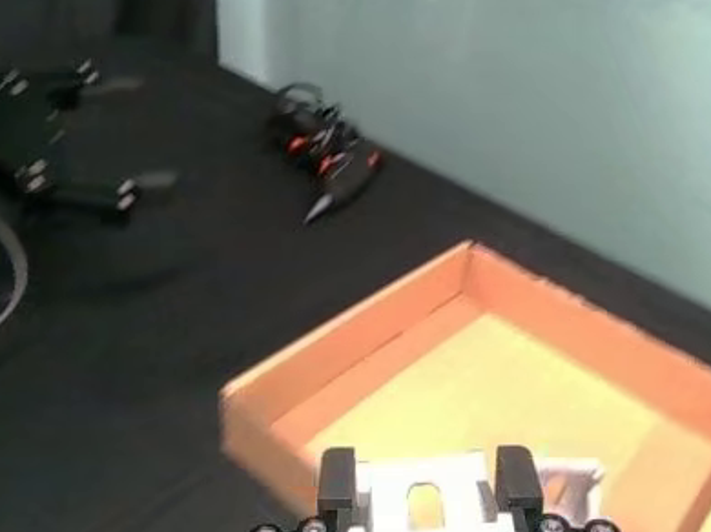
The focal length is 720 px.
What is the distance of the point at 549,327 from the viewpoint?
17.51 inches

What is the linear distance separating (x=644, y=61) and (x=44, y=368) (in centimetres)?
65.2

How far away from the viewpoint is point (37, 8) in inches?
32.14

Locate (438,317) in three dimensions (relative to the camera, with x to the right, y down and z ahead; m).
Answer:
(0.053, 0.033, 0.463)

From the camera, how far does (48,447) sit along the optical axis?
1.147 ft

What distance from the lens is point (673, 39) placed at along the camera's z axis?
0.715 m

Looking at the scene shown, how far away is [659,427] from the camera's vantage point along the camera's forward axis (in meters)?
0.405

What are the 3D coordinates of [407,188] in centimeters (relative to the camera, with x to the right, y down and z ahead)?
(4.4, -6.6, 60.2)

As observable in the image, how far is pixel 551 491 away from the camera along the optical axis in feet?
1.177

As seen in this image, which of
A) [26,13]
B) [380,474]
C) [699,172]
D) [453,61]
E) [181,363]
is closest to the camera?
[380,474]

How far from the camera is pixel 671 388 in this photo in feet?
1.326

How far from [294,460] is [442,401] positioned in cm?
11.4

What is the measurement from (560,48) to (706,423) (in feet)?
1.747

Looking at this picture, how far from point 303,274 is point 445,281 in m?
0.097

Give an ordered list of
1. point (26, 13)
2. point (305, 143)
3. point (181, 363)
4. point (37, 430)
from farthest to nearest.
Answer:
point (26, 13) → point (305, 143) → point (181, 363) → point (37, 430)

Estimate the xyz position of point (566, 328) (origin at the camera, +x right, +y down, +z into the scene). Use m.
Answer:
(0.128, 0.038, 0.437)

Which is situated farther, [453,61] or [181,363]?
[453,61]

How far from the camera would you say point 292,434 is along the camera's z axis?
372 millimetres

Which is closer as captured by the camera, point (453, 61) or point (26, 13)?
point (26, 13)

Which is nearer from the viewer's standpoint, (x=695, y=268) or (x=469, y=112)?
(x=695, y=268)

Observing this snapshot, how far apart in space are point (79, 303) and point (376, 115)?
0.699 meters

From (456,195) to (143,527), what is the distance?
0.375 metres

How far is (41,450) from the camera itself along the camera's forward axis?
34.7 centimetres
